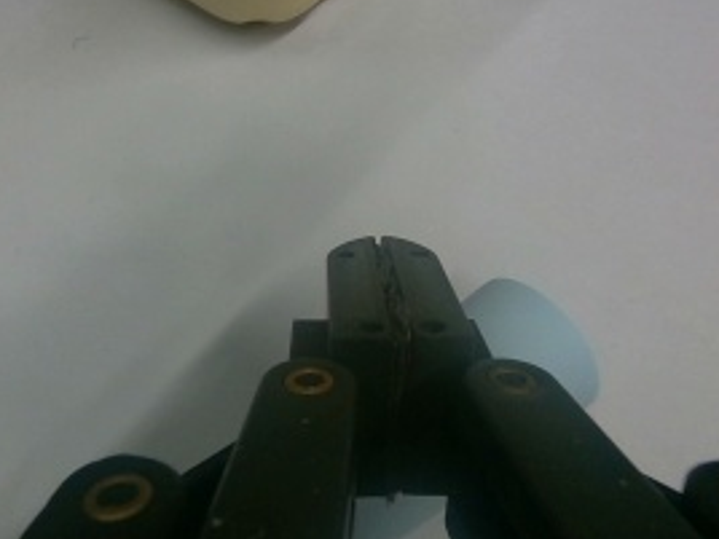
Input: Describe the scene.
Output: A dark gripper with its jaws together is seen above a plain white surface. A smooth, pale blue object lies partly hidden beneath it, and the edge of a cream or tan object shows at the top of the view.
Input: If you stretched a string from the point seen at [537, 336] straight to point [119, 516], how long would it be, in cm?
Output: about 7.6 centimeters
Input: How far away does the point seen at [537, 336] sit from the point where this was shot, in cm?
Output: about 10.6 centimeters
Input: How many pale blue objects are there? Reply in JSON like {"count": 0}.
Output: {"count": 1}
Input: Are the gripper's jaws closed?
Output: Yes, they're closed.
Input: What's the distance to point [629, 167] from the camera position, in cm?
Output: about 16.7 centimeters
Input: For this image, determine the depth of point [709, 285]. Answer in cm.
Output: about 15.5 centimeters
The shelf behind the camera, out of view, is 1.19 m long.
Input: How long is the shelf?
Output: 1.19 m
